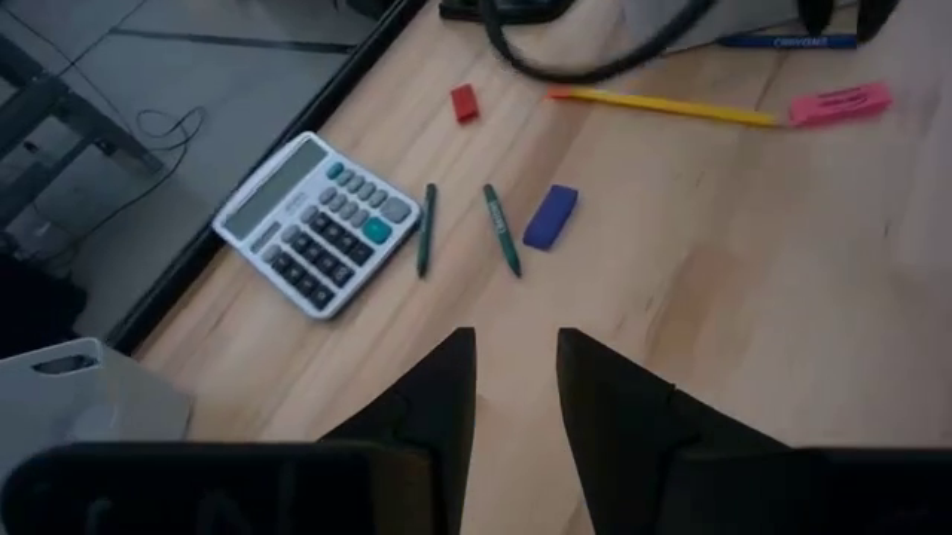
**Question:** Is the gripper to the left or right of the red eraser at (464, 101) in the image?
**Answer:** Right

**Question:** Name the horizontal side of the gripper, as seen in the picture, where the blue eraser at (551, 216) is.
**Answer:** Right

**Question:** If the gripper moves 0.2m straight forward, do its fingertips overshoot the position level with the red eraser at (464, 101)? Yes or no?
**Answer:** No

